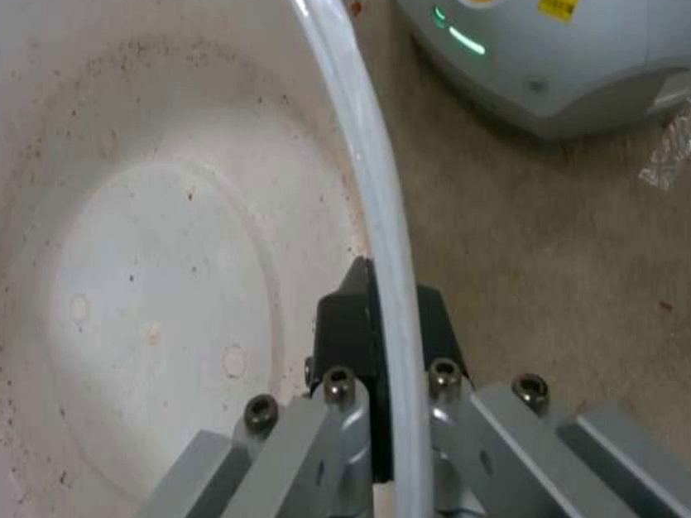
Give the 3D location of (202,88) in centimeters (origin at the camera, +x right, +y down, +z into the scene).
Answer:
(-6.6, -5.9, 18.6)

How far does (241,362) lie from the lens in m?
0.195

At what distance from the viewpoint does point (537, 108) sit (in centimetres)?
55.8

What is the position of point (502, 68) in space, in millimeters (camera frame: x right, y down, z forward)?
(213, -194, 547)

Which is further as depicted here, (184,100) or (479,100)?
(479,100)

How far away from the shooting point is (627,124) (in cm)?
58.6

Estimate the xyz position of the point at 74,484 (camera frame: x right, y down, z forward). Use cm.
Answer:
(-13.3, 8.3, 19.6)

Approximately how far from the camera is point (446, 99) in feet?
2.281

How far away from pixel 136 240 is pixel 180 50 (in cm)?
7.2

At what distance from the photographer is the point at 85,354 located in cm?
20.0

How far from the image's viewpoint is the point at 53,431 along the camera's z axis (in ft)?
0.651

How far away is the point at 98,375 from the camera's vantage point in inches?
7.86

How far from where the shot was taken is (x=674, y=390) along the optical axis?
0.606m

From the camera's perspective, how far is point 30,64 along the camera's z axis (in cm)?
17.4

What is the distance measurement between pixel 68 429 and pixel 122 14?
152 millimetres

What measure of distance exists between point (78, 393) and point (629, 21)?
57.8 centimetres

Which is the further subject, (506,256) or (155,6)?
(506,256)

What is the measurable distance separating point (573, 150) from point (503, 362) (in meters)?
0.278

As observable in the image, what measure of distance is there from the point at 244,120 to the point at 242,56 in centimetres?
2.2

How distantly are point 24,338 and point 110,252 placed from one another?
5.3cm

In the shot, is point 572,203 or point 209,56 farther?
point 572,203
